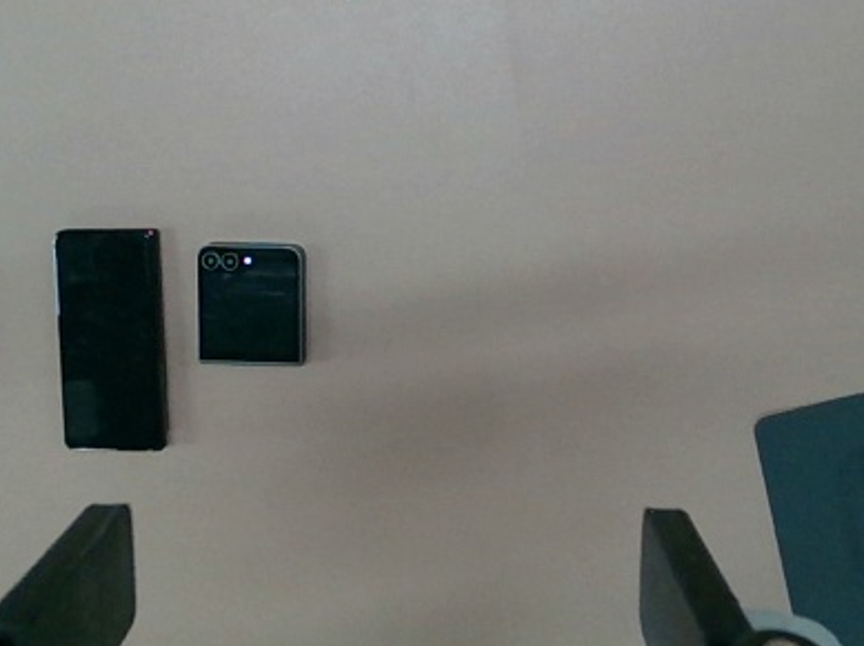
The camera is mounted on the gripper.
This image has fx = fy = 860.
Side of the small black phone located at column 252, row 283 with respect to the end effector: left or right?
left
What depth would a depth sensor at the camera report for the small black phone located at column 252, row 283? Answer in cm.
59cm
